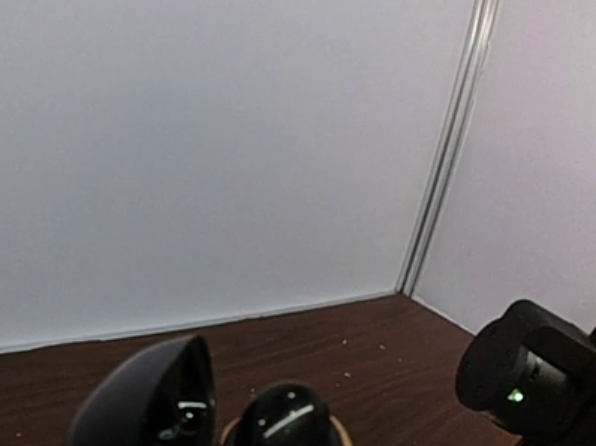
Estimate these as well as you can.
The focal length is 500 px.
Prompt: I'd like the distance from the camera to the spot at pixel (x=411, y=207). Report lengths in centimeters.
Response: ~93.0 centimeters

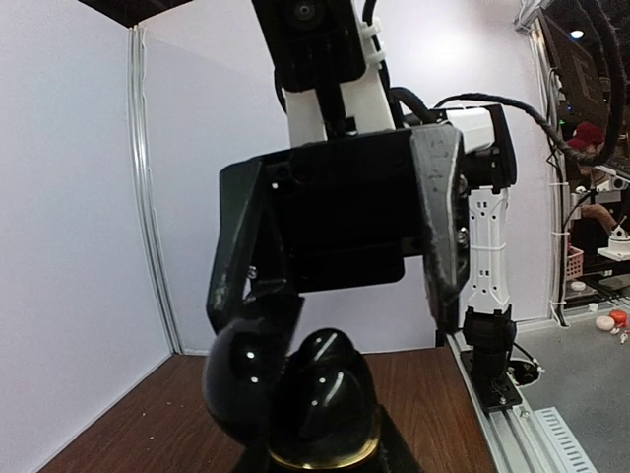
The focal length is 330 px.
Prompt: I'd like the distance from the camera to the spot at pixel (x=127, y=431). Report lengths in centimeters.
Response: ~47.2 centimeters

